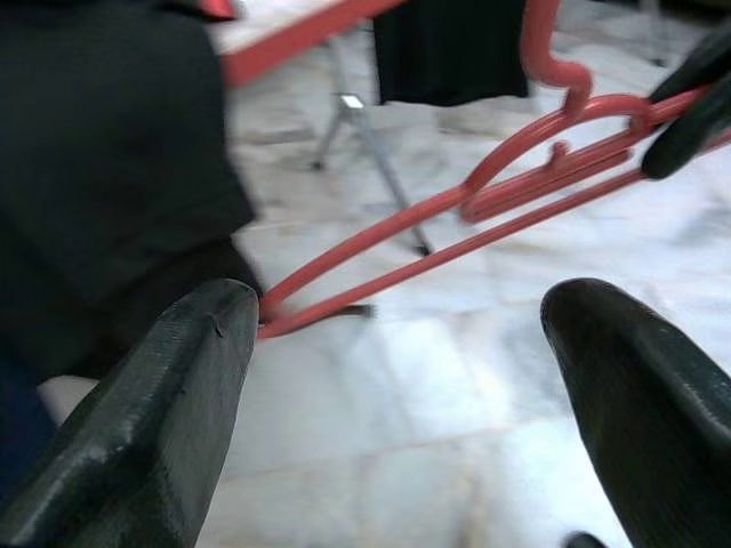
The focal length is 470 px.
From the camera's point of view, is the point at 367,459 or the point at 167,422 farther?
the point at 367,459

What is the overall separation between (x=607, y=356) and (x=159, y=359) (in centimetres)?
6.9

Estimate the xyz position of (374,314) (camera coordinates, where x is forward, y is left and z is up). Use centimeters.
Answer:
(98.7, -0.8, -8.7)

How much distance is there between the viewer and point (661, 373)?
0.06m

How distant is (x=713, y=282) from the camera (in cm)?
95.0

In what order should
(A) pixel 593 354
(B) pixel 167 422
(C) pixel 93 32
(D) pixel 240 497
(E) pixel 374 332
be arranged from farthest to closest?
1. (E) pixel 374 332
2. (D) pixel 240 497
3. (C) pixel 93 32
4. (A) pixel 593 354
5. (B) pixel 167 422

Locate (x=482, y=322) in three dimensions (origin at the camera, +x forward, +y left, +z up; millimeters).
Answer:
(947, -230, -100)

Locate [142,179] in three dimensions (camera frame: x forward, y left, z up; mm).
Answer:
(214, 106, 44)

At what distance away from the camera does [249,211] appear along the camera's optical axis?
0.880ft

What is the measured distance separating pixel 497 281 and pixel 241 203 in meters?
0.83

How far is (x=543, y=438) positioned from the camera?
0.80 meters

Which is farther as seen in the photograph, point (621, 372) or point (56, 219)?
point (56, 219)

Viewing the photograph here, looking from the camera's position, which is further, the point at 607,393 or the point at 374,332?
the point at 374,332

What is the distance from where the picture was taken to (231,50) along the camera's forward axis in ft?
0.84

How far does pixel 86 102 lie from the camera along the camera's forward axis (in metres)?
0.19

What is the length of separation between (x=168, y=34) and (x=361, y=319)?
2.605 ft

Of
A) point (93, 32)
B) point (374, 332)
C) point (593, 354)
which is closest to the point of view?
point (593, 354)

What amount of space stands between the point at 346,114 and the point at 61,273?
793 millimetres

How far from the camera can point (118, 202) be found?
212 millimetres

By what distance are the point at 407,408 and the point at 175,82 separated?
744 millimetres

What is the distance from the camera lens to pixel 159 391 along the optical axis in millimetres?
60

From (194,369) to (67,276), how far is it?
189mm

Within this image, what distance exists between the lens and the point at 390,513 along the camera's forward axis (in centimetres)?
75.9
